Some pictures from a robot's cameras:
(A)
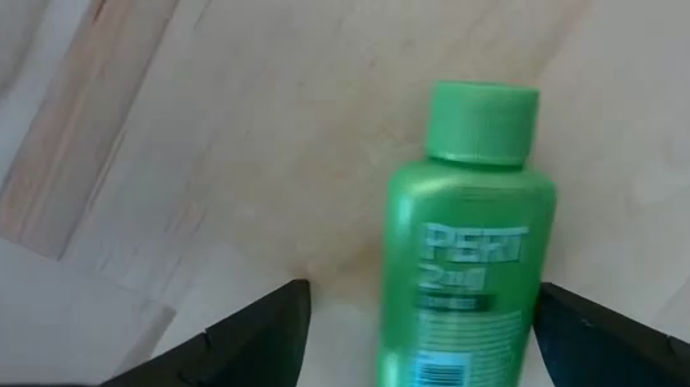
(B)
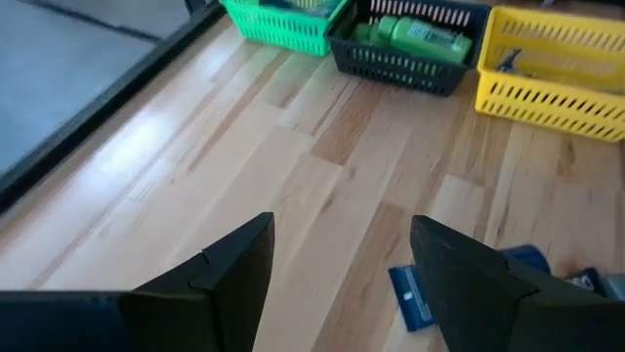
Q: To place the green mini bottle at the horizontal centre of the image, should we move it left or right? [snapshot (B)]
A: left
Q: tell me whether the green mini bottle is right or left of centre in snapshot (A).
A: right
